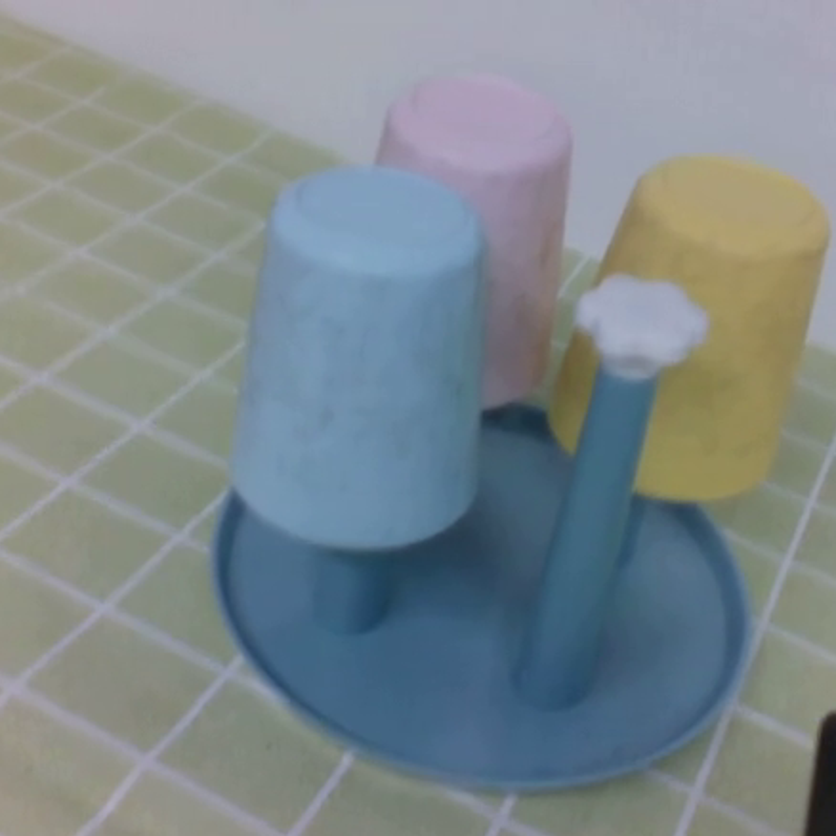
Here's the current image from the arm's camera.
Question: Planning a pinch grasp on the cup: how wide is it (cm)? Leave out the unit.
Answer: 6.4

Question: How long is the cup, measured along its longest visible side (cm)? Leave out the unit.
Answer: 10.7

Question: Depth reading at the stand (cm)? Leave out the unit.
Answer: 36.9

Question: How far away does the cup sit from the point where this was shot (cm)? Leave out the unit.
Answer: 29.7

